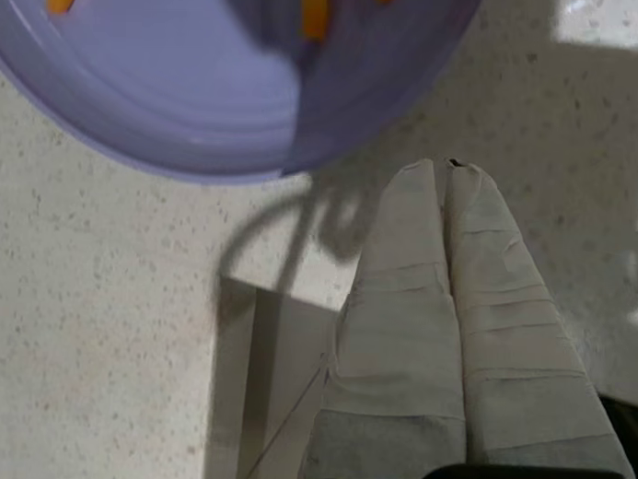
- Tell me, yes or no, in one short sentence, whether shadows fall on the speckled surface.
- Yes, shadows fall on the speckled surface.
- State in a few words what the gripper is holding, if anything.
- Nothing, it's empty
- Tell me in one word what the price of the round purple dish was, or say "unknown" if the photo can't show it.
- Unknown
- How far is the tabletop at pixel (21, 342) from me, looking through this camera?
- 29 cm
